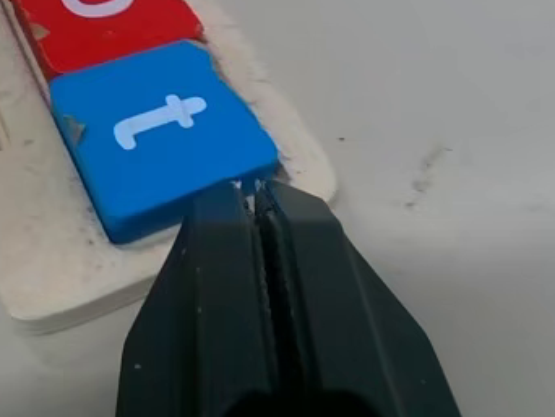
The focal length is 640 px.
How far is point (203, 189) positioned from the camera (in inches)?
3.98

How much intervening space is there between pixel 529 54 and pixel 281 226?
4.01 inches

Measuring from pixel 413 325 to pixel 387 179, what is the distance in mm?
58

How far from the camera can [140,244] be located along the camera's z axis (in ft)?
0.334

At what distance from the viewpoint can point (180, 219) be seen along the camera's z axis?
0.102 metres

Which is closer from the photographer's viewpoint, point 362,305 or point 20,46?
point 362,305

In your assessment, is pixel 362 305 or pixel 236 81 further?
pixel 236 81

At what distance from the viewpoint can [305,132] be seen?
0.404 feet

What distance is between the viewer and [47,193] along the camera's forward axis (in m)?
0.105

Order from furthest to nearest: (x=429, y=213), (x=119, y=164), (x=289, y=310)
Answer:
(x=429, y=213) → (x=119, y=164) → (x=289, y=310)

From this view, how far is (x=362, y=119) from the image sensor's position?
0.136 meters

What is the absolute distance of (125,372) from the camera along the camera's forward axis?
65 millimetres

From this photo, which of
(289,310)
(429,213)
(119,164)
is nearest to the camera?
(289,310)

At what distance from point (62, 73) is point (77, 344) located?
47 millimetres

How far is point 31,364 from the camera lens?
0.100 m

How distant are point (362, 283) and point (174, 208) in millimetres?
36

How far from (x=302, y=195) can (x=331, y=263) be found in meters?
0.021

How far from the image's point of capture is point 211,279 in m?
0.071

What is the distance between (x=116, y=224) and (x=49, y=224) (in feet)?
0.046

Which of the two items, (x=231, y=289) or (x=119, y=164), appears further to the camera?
(x=119, y=164)

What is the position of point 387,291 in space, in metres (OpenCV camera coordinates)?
(0.012, 0.009, 0.077)

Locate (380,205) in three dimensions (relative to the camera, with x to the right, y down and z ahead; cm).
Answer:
(1.9, -0.1, 12.5)

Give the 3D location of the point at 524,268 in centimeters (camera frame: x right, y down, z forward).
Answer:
(4.4, 1.0, 12.4)
